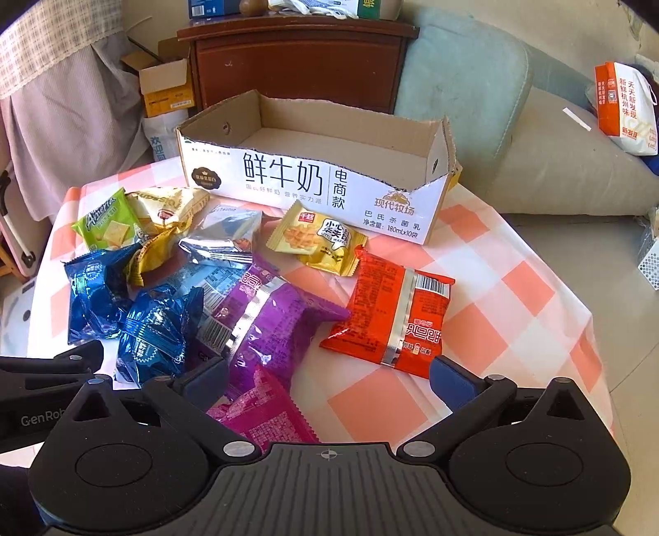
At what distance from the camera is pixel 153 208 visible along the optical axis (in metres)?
0.265

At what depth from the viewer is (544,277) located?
0.993 ft

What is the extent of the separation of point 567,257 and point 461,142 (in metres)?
0.663

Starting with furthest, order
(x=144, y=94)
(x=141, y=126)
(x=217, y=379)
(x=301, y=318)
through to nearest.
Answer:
(x=141, y=126) > (x=144, y=94) > (x=301, y=318) > (x=217, y=379)

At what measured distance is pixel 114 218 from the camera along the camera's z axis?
0.805 ft

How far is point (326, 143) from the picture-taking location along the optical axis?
414mm

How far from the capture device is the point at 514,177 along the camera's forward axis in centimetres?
51.2

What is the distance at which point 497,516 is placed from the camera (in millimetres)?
34

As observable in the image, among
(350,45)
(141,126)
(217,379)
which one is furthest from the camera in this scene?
(141,126)

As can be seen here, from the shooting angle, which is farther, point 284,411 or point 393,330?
point 393,330

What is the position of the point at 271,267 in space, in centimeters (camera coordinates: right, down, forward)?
(-4.8, -1.4, 24.6)

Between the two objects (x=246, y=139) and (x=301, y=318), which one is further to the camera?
(x=246, y=139)

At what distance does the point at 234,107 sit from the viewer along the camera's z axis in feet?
1.189

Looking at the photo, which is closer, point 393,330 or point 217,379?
point 217,379

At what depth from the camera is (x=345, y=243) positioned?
0.923ft

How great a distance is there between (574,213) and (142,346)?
40.16 inches

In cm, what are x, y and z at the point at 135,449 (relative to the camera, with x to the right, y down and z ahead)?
(-4.1, 3.4, 4.8)

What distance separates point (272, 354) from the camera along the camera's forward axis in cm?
19.9

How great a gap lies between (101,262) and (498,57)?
0.573 metres

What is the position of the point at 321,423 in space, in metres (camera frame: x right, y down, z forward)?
(-0.006, 0.098, 0.205)

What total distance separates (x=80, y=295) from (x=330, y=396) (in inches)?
8.52

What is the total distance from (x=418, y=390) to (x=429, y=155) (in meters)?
0.326

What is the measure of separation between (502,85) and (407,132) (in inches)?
7.42
